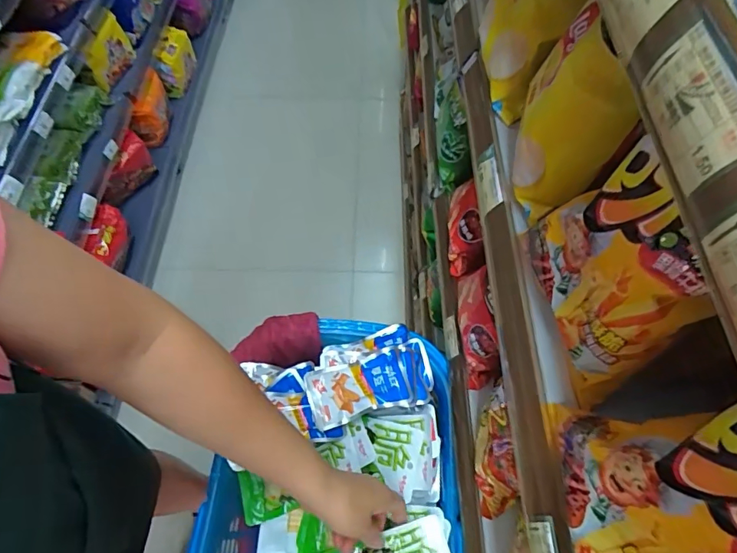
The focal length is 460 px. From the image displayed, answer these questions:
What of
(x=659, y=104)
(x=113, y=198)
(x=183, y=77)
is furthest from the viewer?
(x=183, y=77)

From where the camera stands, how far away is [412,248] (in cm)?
127.8

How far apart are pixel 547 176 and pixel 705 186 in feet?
0.721

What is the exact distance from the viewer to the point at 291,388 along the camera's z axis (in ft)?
1.887

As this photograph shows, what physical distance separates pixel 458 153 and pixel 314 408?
410 mm

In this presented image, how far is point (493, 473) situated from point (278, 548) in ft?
0.953

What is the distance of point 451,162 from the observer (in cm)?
69.0

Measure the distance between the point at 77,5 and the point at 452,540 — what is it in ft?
4.527

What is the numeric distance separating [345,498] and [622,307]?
31.4 cm

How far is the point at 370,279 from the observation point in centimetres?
145.9

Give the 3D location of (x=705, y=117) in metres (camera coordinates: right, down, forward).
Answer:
(0.116, -0.054, 0.158)

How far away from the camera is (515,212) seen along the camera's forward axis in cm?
40.8

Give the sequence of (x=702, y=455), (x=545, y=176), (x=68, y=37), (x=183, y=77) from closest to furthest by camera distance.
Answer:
(x=702, y=455) < (x=545, y=176) < (x=68, y=37) < (x=183, y=77)

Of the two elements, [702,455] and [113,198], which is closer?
[702,455]

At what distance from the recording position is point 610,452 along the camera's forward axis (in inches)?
9.62

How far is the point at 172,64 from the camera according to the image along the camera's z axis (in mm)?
1480

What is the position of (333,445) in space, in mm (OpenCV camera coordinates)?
(-44, 212, 572)

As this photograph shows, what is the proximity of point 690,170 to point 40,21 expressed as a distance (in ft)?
4.613

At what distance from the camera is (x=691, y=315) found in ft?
0.803

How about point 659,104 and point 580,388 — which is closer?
point 659,104

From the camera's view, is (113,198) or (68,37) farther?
(113,198)

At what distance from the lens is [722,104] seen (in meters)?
0.154

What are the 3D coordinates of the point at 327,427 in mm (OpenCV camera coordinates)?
(-50, 187, 562)
